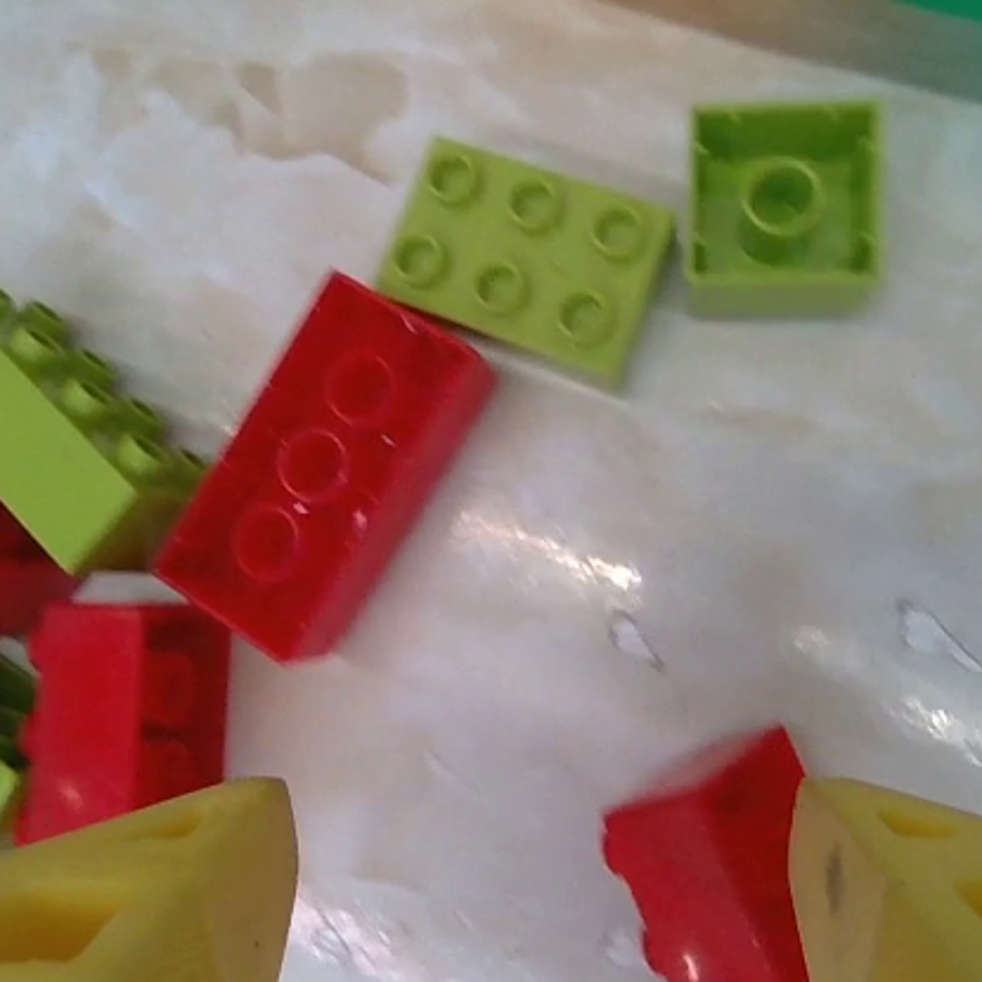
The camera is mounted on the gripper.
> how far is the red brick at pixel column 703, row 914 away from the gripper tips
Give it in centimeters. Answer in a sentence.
The red brick at pixel column 703, row 914 is located 5.6 cm from the end effector's fingertips.
